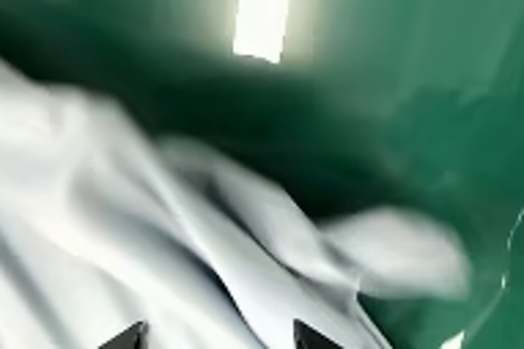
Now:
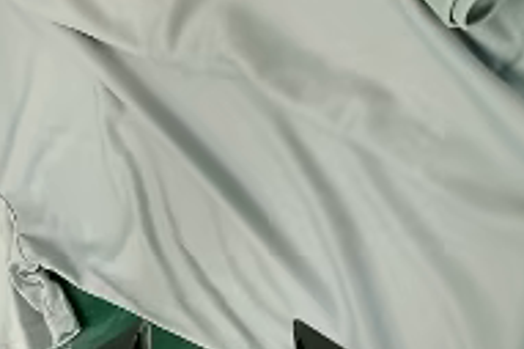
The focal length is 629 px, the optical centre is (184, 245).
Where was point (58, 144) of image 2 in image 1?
out of view
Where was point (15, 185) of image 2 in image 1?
out of view
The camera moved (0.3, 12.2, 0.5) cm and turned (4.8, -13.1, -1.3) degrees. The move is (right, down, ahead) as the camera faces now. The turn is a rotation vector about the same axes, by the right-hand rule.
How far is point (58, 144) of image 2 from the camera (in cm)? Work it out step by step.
Match in image 1: out of view, so can't triangulate
Estimated depth ~ 42.7 cm
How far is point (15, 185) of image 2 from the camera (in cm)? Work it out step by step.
Match in image 1: out of view, so can't triangulate
Estimated depth ~ 47.4 cm
